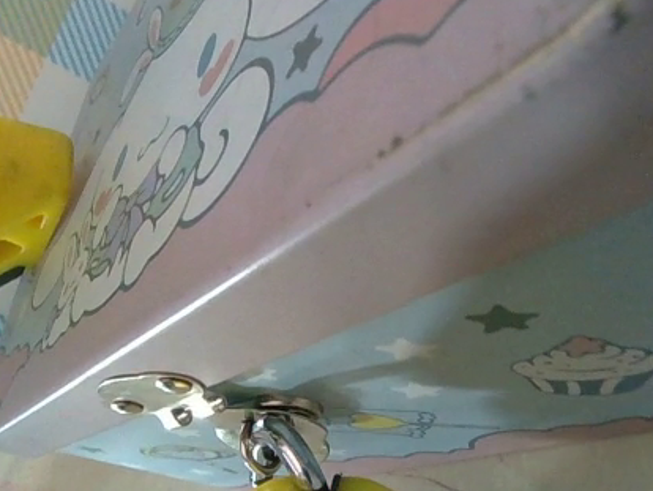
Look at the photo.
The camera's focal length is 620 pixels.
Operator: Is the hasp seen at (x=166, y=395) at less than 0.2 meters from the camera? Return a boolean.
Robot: True
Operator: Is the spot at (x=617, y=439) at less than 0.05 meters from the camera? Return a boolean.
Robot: False
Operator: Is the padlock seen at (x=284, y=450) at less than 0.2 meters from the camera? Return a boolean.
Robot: True
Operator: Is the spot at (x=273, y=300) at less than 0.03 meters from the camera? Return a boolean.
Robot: False
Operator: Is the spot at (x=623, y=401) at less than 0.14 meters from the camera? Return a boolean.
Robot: True
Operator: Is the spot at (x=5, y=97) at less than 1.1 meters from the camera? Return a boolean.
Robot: True
